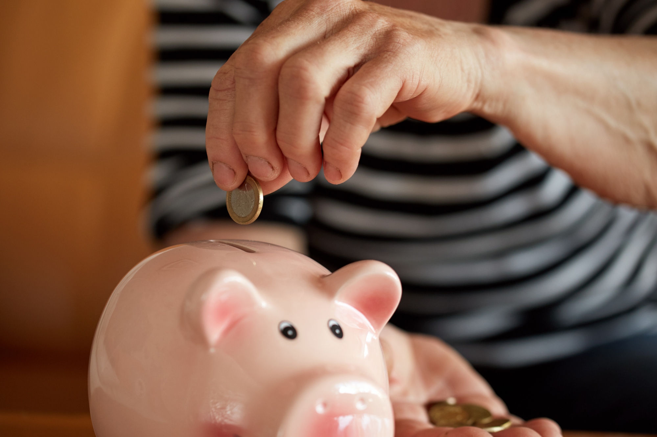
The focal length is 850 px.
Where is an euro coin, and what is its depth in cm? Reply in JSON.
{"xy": [245, 201], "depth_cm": 40.1}
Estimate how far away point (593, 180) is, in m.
0.541
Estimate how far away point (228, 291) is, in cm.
33.5
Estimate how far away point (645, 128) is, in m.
0.543
